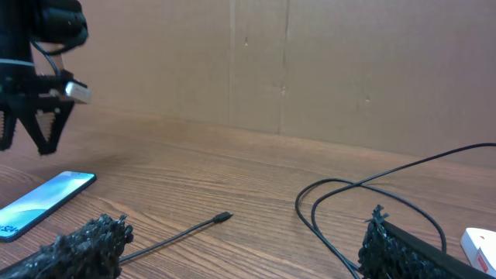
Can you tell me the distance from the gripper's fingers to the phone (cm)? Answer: about 42.9 centimeters
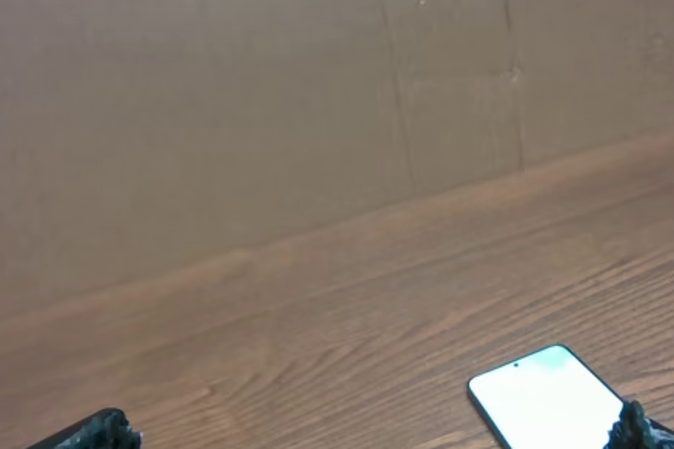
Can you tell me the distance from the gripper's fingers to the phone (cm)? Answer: about 23.1 centimeters
